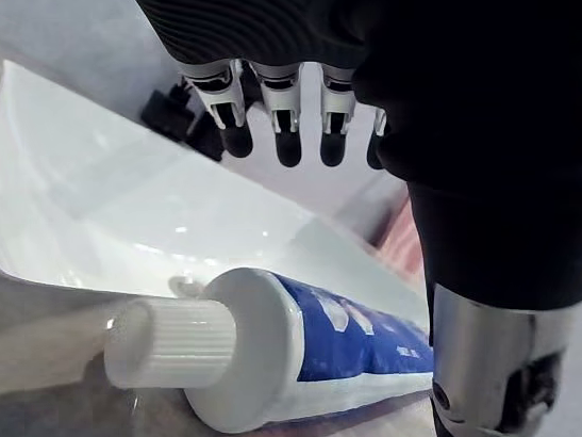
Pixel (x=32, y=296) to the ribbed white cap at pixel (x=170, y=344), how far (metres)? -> About 0.046 metres, straight-line.
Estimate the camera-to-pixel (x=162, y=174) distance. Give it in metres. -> 0.365 metres.
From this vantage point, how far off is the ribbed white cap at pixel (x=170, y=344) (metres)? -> About 0.062 metres.
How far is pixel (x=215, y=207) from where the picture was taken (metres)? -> About 0.421 metres from the camera.
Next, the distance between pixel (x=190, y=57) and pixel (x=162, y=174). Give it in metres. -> It's about 0.300 metres.
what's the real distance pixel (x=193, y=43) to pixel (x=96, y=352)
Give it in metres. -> Best guess: 0.078 metres.
